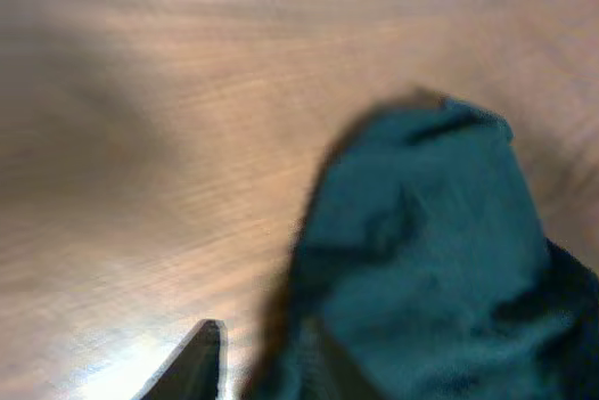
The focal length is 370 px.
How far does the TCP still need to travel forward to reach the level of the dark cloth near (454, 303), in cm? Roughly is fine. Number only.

13

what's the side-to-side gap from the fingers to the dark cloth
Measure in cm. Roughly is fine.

right 14

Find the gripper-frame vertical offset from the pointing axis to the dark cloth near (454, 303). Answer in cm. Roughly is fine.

down 10

